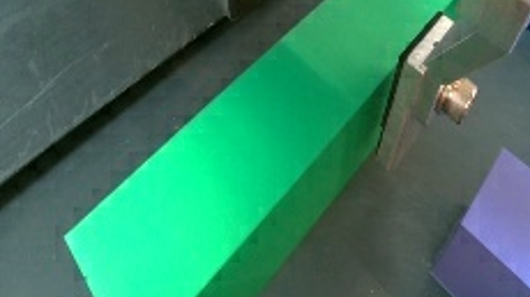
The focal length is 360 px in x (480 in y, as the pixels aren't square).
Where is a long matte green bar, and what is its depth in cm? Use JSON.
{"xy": [173, 259], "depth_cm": 9.7}
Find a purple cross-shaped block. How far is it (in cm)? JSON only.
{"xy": [519, 259], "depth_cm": 10.3}
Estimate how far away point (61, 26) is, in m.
0.147
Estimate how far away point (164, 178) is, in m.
0.108
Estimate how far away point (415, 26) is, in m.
0.141
